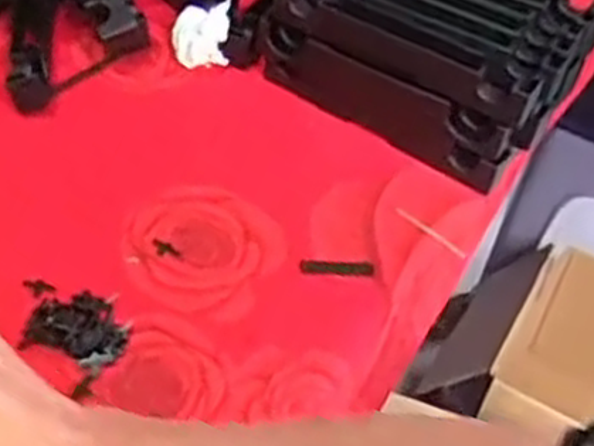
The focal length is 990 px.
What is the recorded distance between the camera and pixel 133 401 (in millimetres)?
539

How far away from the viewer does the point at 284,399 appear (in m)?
0.56

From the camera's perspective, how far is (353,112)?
0.75 meters

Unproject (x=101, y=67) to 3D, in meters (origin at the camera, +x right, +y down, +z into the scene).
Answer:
(-0.155, -0.123, 0.768)

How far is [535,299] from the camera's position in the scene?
3.951ft

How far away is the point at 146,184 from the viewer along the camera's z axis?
0.67 meters

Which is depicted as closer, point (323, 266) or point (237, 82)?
point (323, 266)

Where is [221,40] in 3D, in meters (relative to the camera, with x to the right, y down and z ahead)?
(-0.058, -0.143, 0.765)

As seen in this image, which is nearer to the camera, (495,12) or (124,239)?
(124,239)

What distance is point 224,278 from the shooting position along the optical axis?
2.046 ft

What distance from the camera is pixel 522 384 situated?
1259 mm

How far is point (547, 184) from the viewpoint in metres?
1.17

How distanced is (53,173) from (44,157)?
16mm

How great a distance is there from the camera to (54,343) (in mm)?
559

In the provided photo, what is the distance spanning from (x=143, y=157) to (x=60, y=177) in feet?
0.20

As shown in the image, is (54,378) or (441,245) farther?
(441,245)

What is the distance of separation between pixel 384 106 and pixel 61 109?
0.24 m

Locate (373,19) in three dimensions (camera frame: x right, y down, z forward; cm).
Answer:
(5.5, -14.7, 71.8)

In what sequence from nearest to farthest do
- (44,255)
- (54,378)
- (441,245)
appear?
(54,378)
(44,255)
(441,245)

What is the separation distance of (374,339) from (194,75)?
0.28 meters

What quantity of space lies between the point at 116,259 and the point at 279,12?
0.781 ft

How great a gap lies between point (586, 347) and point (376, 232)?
635 millimetres

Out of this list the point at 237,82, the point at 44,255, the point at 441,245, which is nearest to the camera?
the point at 44,255
